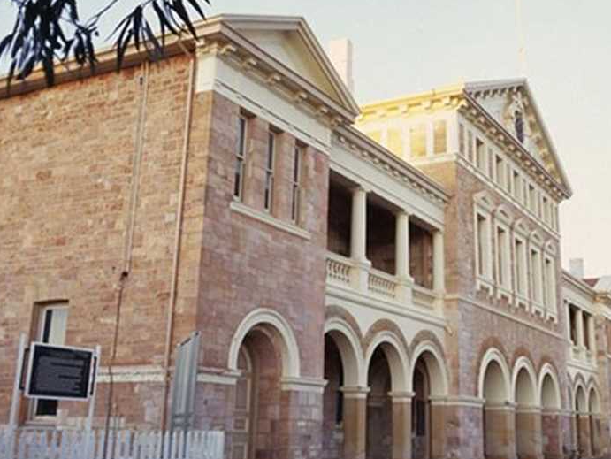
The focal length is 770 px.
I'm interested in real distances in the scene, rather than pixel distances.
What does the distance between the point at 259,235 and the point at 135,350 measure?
3.04 m

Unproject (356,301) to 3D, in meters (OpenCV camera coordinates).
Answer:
(1.17, 1.63, 17.45)

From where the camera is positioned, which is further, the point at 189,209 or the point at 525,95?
the point at 525,95

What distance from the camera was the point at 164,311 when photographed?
1258cm

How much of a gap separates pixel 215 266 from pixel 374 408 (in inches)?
432

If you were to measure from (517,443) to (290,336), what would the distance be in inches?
598

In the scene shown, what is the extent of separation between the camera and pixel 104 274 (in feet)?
44.2

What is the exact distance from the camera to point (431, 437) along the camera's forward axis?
68.4 ft

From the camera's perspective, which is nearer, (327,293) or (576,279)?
(327,293)

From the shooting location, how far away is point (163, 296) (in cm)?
1266

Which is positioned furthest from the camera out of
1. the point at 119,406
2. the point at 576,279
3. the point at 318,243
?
the point at 576,279

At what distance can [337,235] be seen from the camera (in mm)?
22156

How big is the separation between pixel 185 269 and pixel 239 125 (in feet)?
10.1

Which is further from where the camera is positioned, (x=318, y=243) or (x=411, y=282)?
(x=411, y=282)

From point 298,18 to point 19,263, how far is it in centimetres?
711

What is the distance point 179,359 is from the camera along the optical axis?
35.8ft

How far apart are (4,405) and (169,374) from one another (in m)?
3.74

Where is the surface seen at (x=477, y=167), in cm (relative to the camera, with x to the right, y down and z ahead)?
(538, -194, 2402)

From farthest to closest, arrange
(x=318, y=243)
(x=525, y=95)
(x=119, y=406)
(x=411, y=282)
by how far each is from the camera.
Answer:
(x=525, y=95)
(x=411, y=282)
(x=318, y=243)
(x=119, y=406)

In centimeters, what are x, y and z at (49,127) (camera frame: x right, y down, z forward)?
(-499, -198, 1526)

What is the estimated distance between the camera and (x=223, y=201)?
1330 centimetres

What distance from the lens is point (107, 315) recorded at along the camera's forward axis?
13.2m

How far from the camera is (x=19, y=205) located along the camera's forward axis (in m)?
15.1
